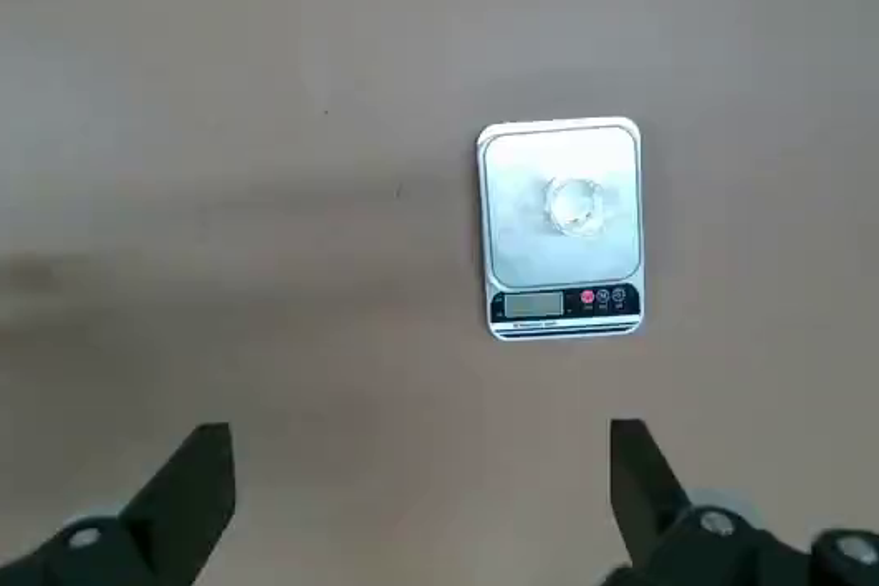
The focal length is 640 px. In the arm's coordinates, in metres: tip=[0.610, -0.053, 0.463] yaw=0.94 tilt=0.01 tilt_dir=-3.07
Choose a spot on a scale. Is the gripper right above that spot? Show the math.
Scale: at (561, 179)
Spot straight below the gripper: (457, 205)
Error right in the picture ≈ 0.093 m
Error up in the picture ≈ 0.027 m
Picture right, in the arm's axes = (cos(yaw), sin(yaw)) = (cos(0.94), sin(0.94)) = (0.590, 0.808)
Picture up, in the arm's axes = (-sin(yaw), cos(yaw)) = (-0.808, 0.590)
Move = error right · picture right + error up · picture up = 0.093 · (0.590, 0.808) + 0.027 · (-0.808, 0.590) = (0.033, 0.091) m
Target = tip + move = (0.610, -0.053) + (0.033, 0.091) = (0.643, 0.038) m
Length of the move = √(0.033² + 0.091²) = 0.097 m
Lined up (within 0.02 m)? 0.097 ≥ 0.02, so no
